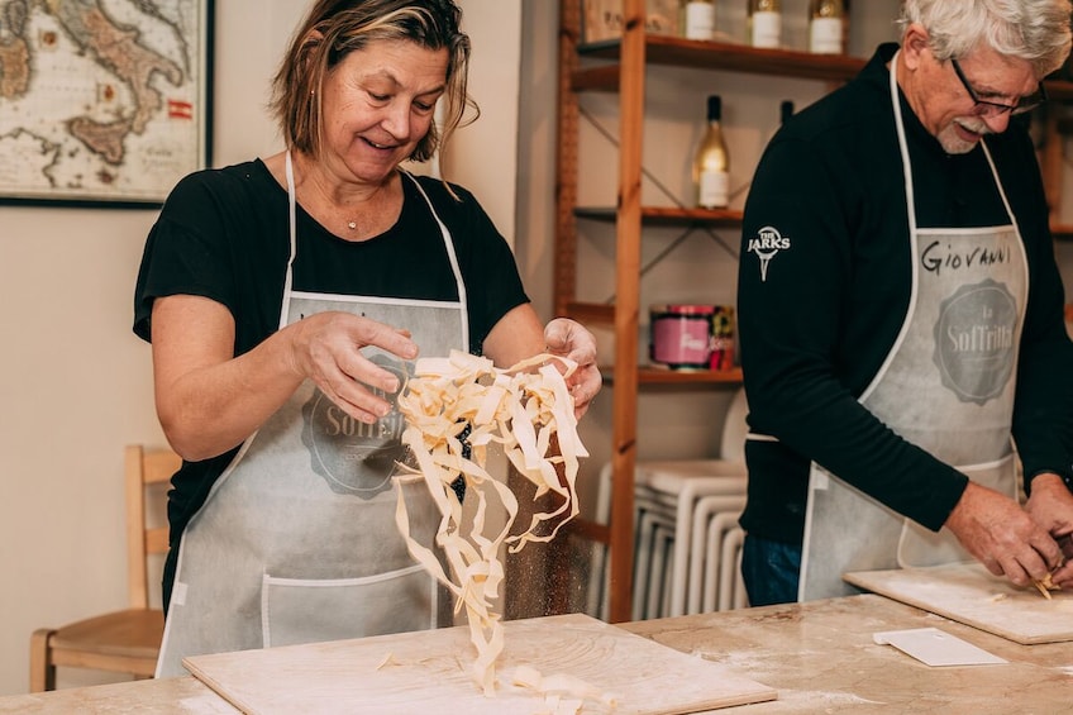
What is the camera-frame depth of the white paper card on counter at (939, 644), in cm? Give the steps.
Opposite edges: (872, 638), (1006, 663)
Physical size across the view ~ 17.1 cm
Size in pixels = sqrt((1006 - 872)**2 + (663 - 638)**2) = 136 px
Focal length ~ 1250 px
Depth = focal length * physical size / size in pixels = 1250 * 17.1 / 136 = 157.2 cm
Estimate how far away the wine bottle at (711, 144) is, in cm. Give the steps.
Opposite edges: (711, 95), (711, 208)
Physical size across the view ~ 31.5 cm
Size in pixels = 208 - 95 = 113 px
Depth = focal length * physical size / size in pixels = 1250 * 31.5 / 113 = 348.5 cm
